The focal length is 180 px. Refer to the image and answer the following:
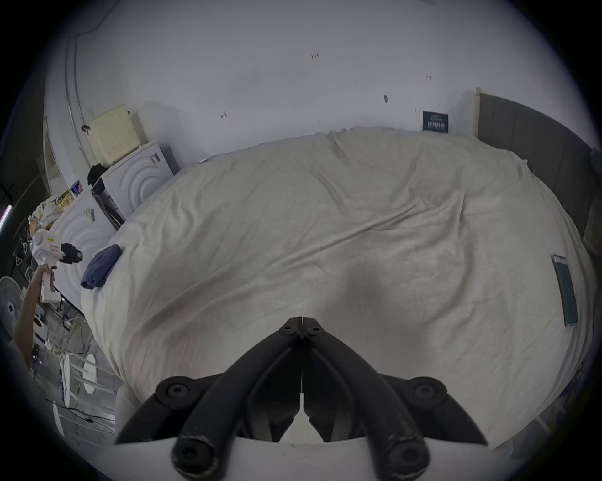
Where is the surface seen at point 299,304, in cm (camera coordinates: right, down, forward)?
(-0.1, 7.9, 21.2)

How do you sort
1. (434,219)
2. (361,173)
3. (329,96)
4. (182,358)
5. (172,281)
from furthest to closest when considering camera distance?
1. (329,96)
2. (361,173)
3. (172,281)
4. (434,219)
5. (182,358)

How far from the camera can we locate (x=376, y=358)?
0.150 m

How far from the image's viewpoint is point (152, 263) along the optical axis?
0.328 metres

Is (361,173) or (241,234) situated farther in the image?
(361,173)

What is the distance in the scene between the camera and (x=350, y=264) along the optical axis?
0.774 ft

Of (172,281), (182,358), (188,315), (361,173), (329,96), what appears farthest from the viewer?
(329,96)

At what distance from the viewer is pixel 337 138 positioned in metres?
0.649

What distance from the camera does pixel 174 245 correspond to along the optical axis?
355 mm

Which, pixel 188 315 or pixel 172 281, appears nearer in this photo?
pixel 188 315

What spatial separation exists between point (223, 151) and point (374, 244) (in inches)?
49.29

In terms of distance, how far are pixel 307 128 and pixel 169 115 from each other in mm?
1098

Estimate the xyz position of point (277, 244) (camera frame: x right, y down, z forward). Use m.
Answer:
(-0.039, 0.006, 0.288)

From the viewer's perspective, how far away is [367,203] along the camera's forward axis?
12.16 inches

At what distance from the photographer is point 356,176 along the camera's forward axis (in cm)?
39.0

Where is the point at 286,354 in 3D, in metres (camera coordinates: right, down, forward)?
(-0.006, 0.049, 0.067)

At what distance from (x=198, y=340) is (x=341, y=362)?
226mm

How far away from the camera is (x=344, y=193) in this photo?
34.7cm

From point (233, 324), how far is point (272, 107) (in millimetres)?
1095

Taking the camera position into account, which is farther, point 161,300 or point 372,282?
point 161,300

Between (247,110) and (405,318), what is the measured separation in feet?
3.993

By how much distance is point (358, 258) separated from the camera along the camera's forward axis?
0.239 metres

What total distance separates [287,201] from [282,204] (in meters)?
0.012
